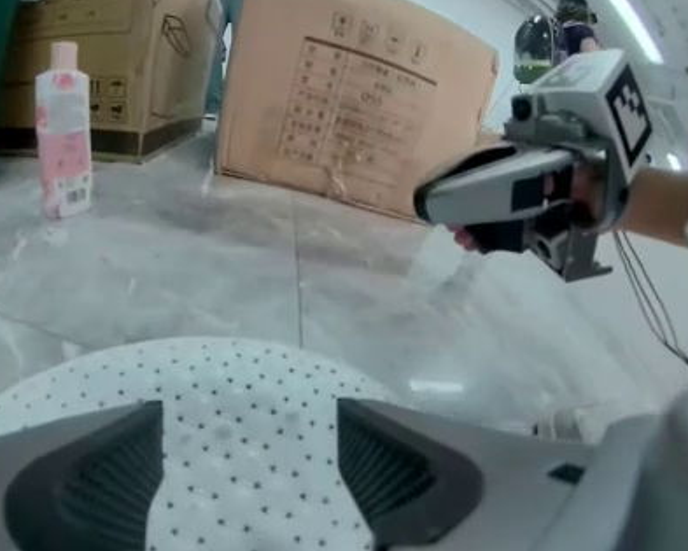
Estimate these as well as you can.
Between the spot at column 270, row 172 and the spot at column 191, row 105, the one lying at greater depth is the spot at column 191, row 105.
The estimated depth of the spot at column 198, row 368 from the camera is 15.0 cm.
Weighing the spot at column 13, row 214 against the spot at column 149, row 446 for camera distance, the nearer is the spot at column 149, row 446.
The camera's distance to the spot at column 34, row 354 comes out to 9.0 cm.
